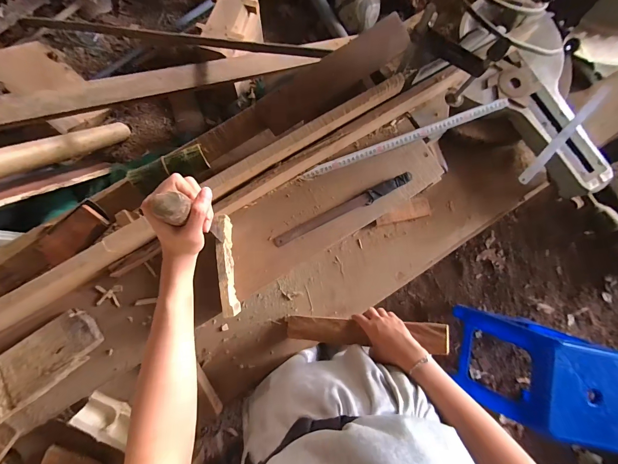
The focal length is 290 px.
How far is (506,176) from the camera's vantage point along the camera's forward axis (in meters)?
0.686

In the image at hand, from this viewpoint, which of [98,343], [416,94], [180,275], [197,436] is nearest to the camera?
[180,275]

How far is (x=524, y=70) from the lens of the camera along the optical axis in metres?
0.637

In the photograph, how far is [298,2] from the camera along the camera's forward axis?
150.9 centimetres

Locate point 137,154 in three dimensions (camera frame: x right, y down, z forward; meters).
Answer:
(-0.758, -0.341, 1.274)

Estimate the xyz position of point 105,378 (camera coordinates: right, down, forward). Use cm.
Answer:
(-37.5, 27.0, 53.1)

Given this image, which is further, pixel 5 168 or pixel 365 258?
pixel 5 168

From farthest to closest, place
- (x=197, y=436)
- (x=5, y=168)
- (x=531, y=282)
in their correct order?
(x=531, y=282) → (x=197, y=436) → (x=5, y=168)

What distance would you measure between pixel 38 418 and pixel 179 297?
0.481 meters

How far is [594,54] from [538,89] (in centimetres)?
13.5

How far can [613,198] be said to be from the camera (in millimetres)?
1280

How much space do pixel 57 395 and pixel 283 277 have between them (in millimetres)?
467

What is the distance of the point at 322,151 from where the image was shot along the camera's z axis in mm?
559

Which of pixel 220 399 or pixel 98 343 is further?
pixel 220 399

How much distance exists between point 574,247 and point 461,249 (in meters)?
0.478

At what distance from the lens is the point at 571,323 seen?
1254 millimetres

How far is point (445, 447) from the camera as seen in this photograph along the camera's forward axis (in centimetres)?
27.5

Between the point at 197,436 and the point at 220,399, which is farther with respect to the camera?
the point at 197,436

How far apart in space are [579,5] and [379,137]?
1.226 ft

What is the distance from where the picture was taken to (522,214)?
1.331 metres

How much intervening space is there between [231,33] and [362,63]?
0.729m

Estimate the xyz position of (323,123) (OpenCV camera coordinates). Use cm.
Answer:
(2.7, -19.6, 51.9)

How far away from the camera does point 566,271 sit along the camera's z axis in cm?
128.1
